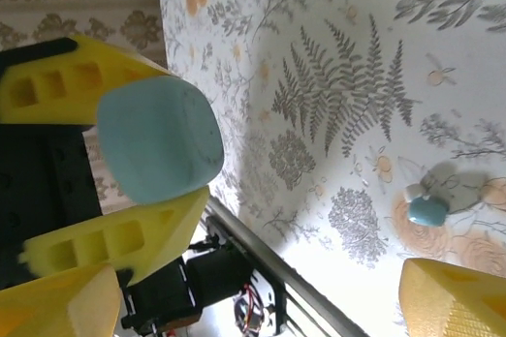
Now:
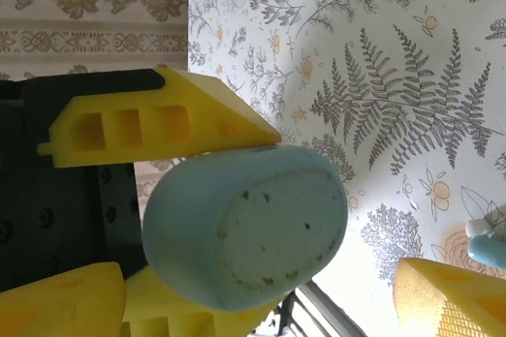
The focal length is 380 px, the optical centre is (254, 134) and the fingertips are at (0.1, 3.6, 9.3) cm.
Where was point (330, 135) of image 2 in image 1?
[290, 130]
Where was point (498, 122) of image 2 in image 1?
[416, 92]
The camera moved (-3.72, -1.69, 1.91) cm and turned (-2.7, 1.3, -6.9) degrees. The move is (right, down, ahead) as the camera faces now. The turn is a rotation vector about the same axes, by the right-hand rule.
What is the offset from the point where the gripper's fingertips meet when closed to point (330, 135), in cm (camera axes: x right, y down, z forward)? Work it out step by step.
In image 1: (290, 130)
Lens distortion: small
Corrected for the turn = (290, 130) rotated by (2.7, -1.3, 6.9) degrees = (283, 116)
Shift in x = 283 - 330 = -47 px
Pixels from centre = 283 - 254 = 29 px
Depth = (focal length * move right - pixels from centre * move ahead) / shift = (380 * (-3.72) - 29 * 1.91) / (-47) = (-1413.6 - 55.39) / (-47) = -1468.99 / (-47) = 31.3 cm
Right of the camera = (x - centre x) * depth / focal length = (330 - 254) * 31.3 / 380 = 6.3 cm
Down from the camera = (y - centre y) * depth / focal length = (135 - 134) * 31.3 / 380 = 0.1 cm
Offset = (right, down, depth) - fingertips = (6.3, 0.1, 31.3) - (0.1, 3.6, 9.3) = (6.2, -3.5, 22.0) cm
If I closed now, would that point be between the fingertips? no
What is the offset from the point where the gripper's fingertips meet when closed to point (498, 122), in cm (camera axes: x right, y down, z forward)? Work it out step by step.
In image 1: (416, 92)
Lens distortion: small
Corrected for the turn = (416, 92) rotated by (2.7, -1.3, 6.9) degrees = (412, 94)
Shift in x = 412 - 498 = -86 px
Pixels from centre = 412 - 254 = 158 px
Depth = (focal length * move right - pixels from centre * move ahead) / shift = (380 * (-3.72) - 158 * 1.91) / (-86) = (-1413.6 - 301.78) / (-86) = -1715.38 / (-86) = 19.9 cm
Right of the camera = (x - centre x) * depth / focal length = (498 - 254) * 19.9 / 380 = 12.8 cm
Down from the camera = (y - centre y) * depth / focal length = (122 - 134) * 19.9 / 380 = -0.6 cm
Offset = (right, down, depth) - fingertips = (12.8, -0.6, 19.9) - (0.1, 3.6, 9.3) = (12.7, -4.2, 10.6) cm
If I closed now, would that point be between the fingertips? no
